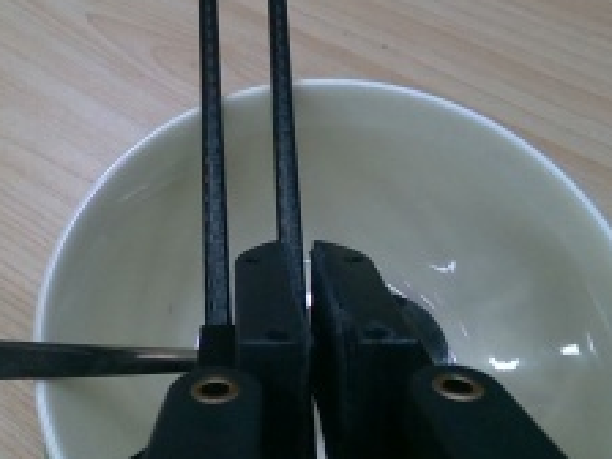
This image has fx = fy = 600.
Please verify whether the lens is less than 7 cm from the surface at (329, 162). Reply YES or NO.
NO
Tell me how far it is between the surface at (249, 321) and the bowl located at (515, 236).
8.9 cm
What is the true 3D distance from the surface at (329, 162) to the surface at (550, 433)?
8.3 cm
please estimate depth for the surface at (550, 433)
13.6 cm
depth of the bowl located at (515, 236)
14.8 cm
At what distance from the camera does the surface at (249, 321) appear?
8.2 cm
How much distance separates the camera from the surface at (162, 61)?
24.7 cm
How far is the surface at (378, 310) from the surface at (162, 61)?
19.5 cm
